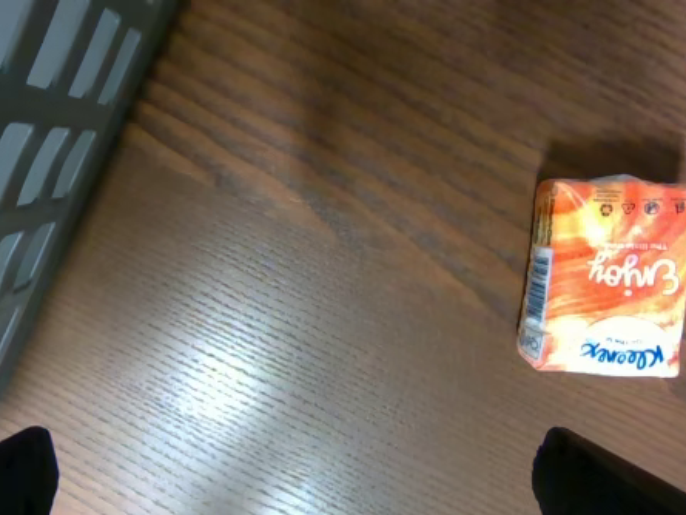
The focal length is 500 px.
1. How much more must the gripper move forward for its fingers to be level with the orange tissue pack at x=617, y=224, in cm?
~10.5 centimeters
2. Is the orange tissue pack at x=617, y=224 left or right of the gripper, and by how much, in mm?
Right 122 millimeters
